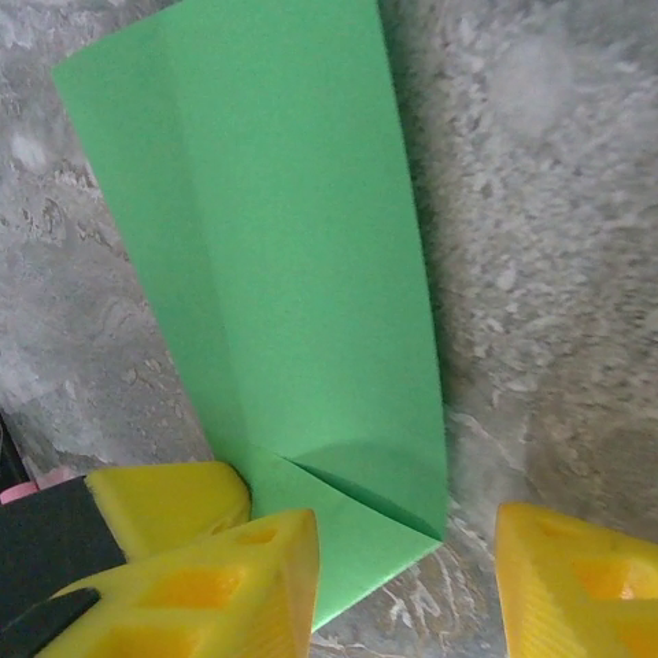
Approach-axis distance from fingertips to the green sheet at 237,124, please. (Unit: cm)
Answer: 4.4 centimetres
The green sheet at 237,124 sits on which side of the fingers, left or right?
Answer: Left
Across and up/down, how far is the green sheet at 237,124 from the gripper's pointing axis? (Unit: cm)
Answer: 3.4 centimetres left / 6.4 centimetres up
